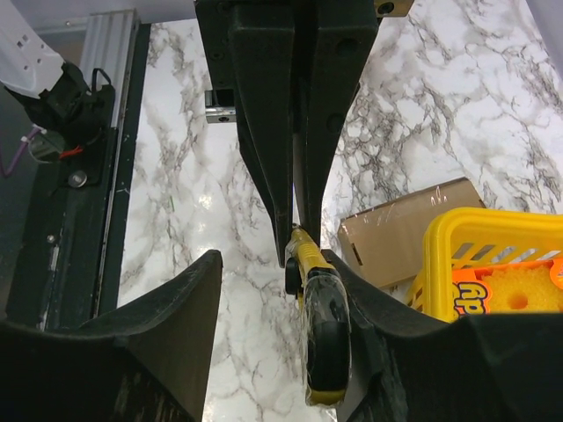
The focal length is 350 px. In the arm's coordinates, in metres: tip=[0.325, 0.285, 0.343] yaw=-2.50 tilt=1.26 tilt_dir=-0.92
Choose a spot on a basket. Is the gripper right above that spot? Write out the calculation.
Basket: at (466, 237)
Spot straight below the gripper: (291, 322)
Offset right in the image ≈ 0.137 m
Offset up in the image ≈ 0.039 m
Image right, in the arm's axes = (cos(yaw), sin(yaw)) = (cos(-2.50), sin(-2.50)) = (-0.801, -0.598)
Image up, in the arm's axes = (-sin(yaw), cos(yaw)) = (0.598, -0.801)
Move = offset right · image right + offset up · image up = 0.137 · (-0.801, -0.598) + 0.039 · (0.598, -0.801) = (-0.086, -0.113) m
Target = tip + move = (0.325, 0.285) + (-0.086, -0.113) = (0.239, 0.172) m
Length of the move = √((-0.086)² + (-0.113)²) = 0.142 m
Lined up (within 0.02 m)? 0.142 ≥ 0.02, so no
